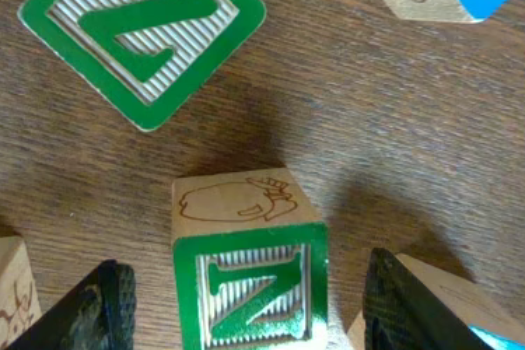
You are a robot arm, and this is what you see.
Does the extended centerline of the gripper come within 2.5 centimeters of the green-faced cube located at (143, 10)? no
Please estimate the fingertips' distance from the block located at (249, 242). 1.5 centimeters
